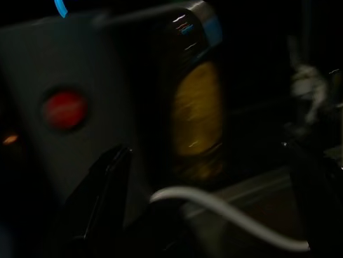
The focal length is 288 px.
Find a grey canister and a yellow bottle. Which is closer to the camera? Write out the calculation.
Grey canister: at (68, 114), depth ≈ 26.3 cm
Yellow bottle: at (194, 118), depth ≈ 40.2 cm
Depths: 26.3 < 40.2
Answer: grey canister
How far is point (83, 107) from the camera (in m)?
0.267
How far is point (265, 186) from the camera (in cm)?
41.4
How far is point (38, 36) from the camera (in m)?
0.237
